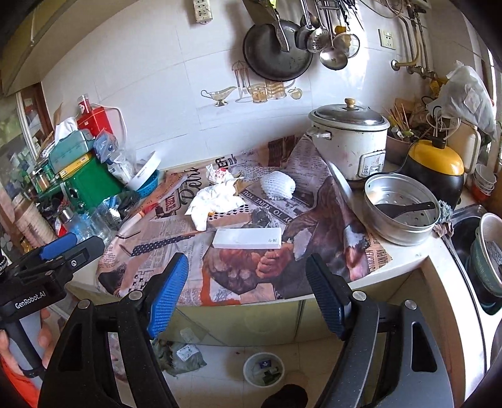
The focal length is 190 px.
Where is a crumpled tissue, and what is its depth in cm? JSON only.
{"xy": [213, 201], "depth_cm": 52.9}
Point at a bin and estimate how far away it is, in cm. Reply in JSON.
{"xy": [264, 369], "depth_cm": 70.1}
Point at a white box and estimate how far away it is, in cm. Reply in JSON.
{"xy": [248, 238], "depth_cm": 43.3}
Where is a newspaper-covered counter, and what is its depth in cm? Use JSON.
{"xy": [176, 242], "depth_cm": 49.0}
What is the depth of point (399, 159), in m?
0.535
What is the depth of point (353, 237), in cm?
38.3
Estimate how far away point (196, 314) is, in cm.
48.2
